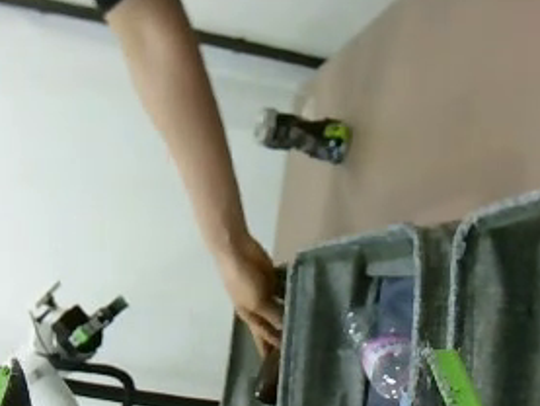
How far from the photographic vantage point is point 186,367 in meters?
1.522

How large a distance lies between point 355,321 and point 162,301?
2.723 ft

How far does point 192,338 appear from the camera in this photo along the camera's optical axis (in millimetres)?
1538

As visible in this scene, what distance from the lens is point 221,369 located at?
5.029 feet

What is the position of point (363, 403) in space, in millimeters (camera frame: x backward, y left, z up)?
(-768, -107, -223)

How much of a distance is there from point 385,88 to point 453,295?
461 millimetres

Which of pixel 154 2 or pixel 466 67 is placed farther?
pixel 154 2

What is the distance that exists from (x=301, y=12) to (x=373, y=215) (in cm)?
92.0

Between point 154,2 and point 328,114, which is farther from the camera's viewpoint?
point 328,114

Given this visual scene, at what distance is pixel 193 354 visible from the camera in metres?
1.532

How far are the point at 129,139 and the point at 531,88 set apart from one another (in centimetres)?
116.6

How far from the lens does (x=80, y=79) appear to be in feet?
5.280

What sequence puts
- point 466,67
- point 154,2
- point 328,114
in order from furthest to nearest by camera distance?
point 328,114
point 154,2
point 466,67

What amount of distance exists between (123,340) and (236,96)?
2.101ft

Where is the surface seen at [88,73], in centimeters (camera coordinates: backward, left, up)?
(-161.6, 42.6, 30.6)

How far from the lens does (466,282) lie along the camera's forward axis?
1.587 feet

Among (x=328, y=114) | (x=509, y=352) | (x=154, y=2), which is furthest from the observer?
(x=328, y=114)

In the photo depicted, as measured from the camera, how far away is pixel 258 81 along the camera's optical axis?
1.729 meters

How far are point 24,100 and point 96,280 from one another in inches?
17.82

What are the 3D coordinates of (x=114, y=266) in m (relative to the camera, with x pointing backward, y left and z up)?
(-1.539, 0.343, -0.142)

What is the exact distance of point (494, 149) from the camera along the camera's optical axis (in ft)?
2.056

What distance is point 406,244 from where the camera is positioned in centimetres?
63.9
